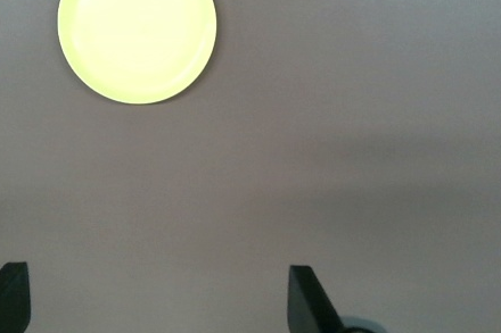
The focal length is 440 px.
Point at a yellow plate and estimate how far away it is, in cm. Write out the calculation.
Location: (136, 7)
Endpoints: (58, 22), (215, 22)
Apparent span = 215 - 58 = 157 px
Actual span: about 18.3 cm
Depth = focal length * actual span / apparent span = 440 * 18.3 / 157 = 51.3 cm
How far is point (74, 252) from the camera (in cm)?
57.8
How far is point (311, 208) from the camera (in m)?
0.56
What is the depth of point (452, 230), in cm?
56.8
